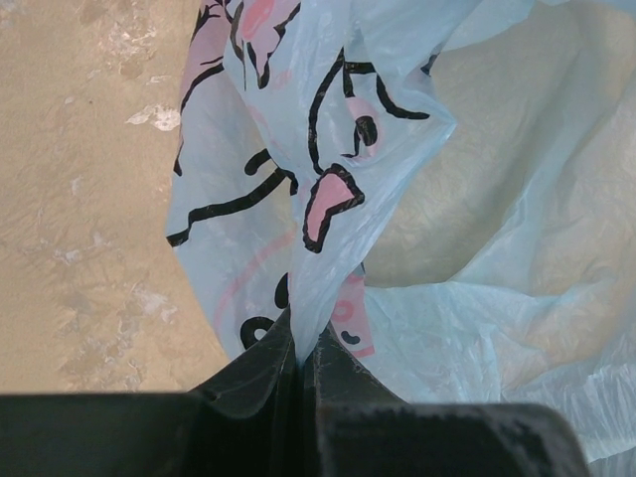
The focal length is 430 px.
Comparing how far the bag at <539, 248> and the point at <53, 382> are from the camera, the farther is the point at <53, 382>.
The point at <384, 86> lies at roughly 11 cm from the camera.
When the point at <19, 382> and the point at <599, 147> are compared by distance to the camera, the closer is the point at <599, 147>.
